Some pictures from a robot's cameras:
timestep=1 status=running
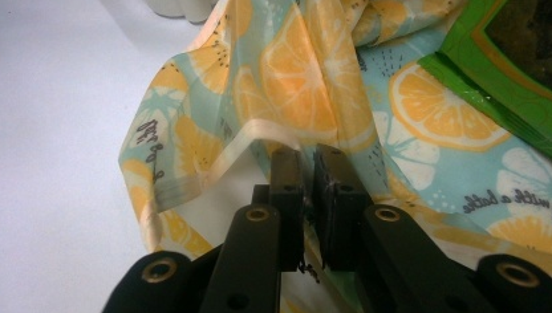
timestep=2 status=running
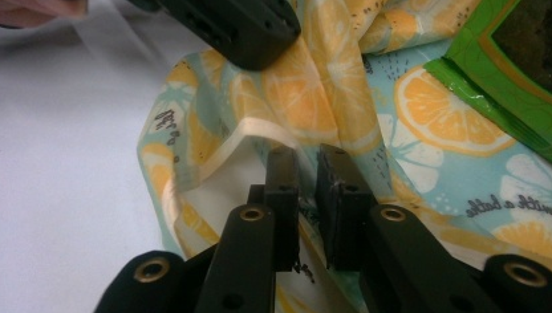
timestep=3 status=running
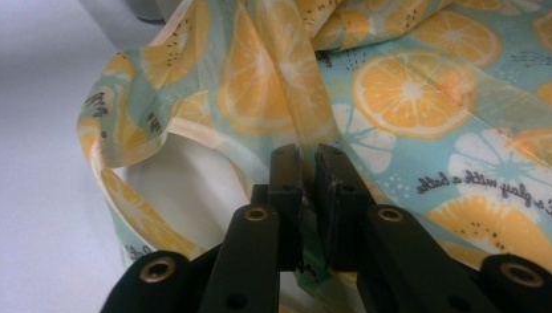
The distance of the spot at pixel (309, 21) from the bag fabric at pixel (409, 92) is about 5.5 centimeters.
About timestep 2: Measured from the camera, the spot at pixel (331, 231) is 7.1 centimeters away.
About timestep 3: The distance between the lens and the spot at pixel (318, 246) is 8.2 centimeters.
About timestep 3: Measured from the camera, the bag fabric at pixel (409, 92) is 13.2 centimeters away.
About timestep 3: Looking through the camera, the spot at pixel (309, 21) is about 12.5 centimeters away.
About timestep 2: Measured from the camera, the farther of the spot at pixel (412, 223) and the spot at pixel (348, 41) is the spot at pixel (348, 41).
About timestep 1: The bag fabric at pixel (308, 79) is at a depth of 9.6 centimeters.
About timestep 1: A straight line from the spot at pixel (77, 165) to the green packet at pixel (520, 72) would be 18.1 centimeters long.
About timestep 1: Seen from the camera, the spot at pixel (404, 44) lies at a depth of 13.9 centimeters.
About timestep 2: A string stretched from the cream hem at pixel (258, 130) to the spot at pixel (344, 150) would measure 2.6 centimeters.
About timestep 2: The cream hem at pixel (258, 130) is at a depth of 8.6 centimeters.
